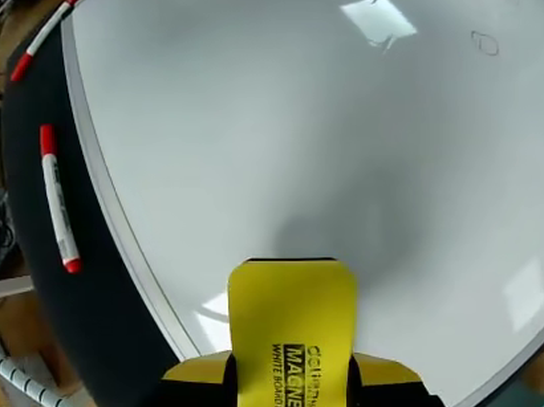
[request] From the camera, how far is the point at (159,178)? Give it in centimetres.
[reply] ~18.2 centimetres.
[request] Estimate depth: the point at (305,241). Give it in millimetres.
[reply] ~169 millimetres.
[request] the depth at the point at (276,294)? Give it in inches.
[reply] ~3.6 inches.
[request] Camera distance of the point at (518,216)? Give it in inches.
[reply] ~6.2 inches.
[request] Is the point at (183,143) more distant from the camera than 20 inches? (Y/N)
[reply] N.
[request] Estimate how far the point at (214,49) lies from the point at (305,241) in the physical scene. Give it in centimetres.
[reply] ~15.9 centimetres.
